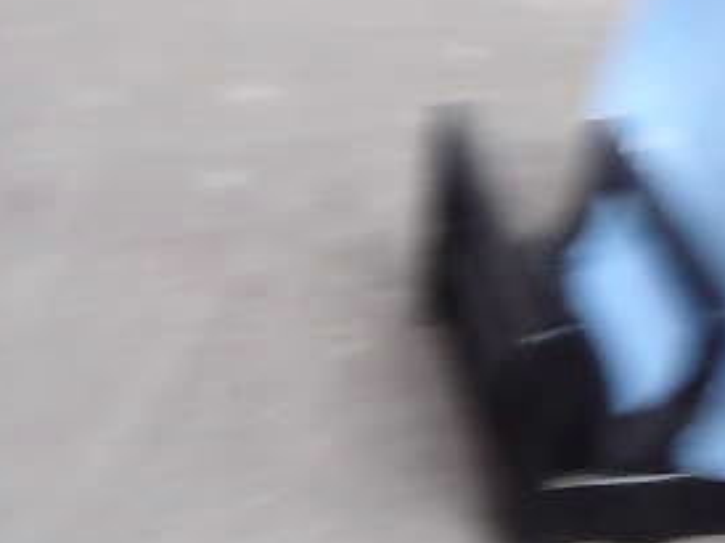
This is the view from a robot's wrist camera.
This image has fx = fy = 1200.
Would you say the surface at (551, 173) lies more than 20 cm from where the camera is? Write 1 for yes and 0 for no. 1
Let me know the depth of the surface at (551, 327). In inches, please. 11.4
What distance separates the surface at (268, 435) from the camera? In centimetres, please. 36.8
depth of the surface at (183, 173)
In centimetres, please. 49.2
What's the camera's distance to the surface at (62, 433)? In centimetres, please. 36.4
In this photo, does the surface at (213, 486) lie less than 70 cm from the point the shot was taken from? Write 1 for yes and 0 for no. 1
